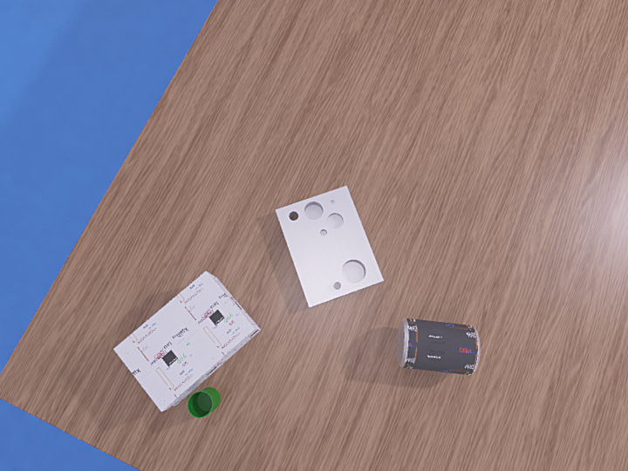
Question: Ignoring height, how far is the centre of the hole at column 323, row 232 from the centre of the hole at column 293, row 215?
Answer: about 57 millimeters

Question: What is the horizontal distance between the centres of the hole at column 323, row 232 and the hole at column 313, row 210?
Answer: about 41 millimeters

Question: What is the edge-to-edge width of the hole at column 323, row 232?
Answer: about 11 millimeters

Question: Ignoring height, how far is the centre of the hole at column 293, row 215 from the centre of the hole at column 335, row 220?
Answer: about 69 millimeters

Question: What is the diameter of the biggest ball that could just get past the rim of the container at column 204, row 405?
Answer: about 35 millimeters

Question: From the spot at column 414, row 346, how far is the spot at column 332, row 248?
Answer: about 199 millimeters

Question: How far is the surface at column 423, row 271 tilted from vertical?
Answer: about 90 deg

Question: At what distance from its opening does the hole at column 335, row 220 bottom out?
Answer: about 11 millimeters

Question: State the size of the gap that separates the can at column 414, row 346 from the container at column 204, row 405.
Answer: about 279 millimeters

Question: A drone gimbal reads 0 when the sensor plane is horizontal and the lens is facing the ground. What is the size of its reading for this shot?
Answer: about 13 deg

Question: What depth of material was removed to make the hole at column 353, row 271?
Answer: about 24 millimeters

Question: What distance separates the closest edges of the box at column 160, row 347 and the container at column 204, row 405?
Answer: about 9 millimeters

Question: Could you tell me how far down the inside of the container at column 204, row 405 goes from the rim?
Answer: about 49 millimeters

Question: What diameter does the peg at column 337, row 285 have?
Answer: about 12 millimeters

